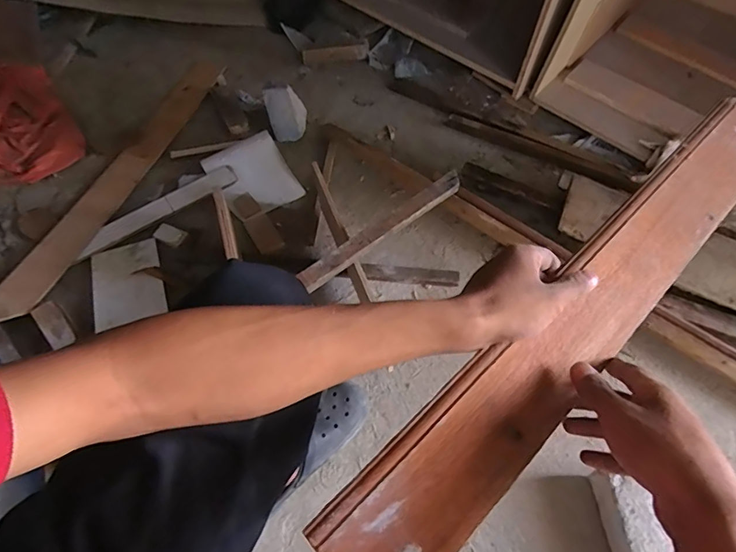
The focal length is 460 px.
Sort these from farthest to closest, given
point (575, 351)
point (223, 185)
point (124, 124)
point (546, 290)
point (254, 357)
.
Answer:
point (124, 124) → point (223, 185) → point (575, 351) → point (546, 290) → point (254, 357)

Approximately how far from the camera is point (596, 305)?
1.343 ft

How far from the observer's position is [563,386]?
37.5cm

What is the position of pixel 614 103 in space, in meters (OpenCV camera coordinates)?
(0.639, -0.449, 1.204)

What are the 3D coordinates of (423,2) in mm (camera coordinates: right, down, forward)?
(166, -820, 1372)

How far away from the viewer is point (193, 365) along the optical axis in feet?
0.924

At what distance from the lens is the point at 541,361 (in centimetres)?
37.2

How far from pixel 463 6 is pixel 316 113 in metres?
0.553

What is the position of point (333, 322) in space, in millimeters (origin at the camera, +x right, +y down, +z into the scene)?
(-25, 32, 318)

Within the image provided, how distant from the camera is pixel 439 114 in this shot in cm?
122.0

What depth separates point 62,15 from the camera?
1.261 meters

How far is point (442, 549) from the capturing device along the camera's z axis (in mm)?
313

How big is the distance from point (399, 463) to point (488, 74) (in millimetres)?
1227

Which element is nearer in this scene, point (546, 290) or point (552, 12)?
point (546, 290)

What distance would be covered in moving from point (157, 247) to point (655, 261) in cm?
88.0

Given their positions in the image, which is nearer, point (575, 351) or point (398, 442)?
point (398, 442)

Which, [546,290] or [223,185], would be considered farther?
[223,185]

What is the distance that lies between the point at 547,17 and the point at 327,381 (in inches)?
42.63

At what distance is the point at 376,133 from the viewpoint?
1194mm

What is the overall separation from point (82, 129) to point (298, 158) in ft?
1.833

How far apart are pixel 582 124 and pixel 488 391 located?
1086 mm

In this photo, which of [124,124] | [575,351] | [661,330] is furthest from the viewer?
[124,124]

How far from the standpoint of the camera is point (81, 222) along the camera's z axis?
97.8cm
